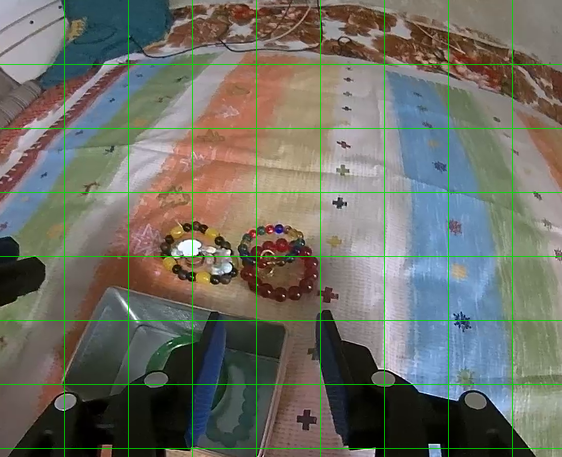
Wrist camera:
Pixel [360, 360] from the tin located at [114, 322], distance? roughly 7.9 inches
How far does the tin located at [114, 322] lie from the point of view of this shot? roughly 8.3 inches
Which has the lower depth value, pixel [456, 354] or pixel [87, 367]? pixel [87, 367]
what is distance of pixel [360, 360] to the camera roughly 3.4 inches
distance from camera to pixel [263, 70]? roughly 22.6 inches
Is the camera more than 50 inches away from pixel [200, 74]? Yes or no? no
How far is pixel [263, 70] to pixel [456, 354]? roughly 23.0 inches
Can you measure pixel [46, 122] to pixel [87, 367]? roughly 24.0 inches
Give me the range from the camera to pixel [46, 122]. roughly 20.2 inches
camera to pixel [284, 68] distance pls roughly 22.7 inches
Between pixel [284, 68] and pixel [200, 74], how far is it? roughly 6.8 inches
